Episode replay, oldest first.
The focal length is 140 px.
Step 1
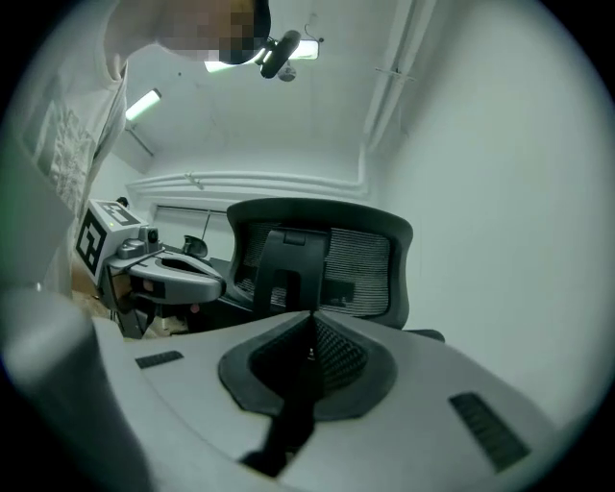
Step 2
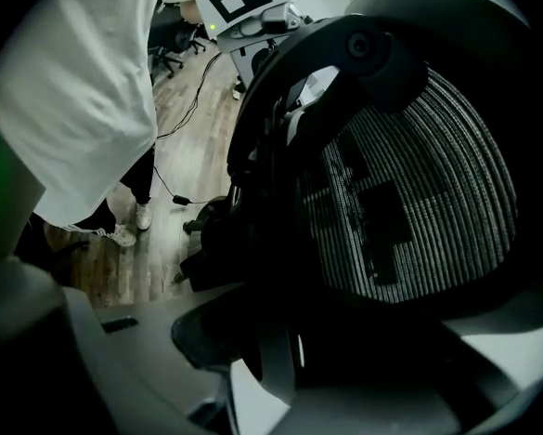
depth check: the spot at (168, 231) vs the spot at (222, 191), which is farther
the spot at (222, 191)
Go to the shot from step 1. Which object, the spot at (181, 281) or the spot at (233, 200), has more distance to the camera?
the spot at (233, 200)
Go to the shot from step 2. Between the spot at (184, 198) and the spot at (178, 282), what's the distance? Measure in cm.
approx. 55.4 cm
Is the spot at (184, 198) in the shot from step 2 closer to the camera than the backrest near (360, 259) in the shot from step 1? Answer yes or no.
no
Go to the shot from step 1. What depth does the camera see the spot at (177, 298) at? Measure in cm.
approx. 10.7 cm
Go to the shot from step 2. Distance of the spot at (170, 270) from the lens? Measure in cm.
approx. 75.2 cm
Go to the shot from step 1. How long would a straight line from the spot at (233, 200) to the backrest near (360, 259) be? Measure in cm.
approx. 240.2 cm
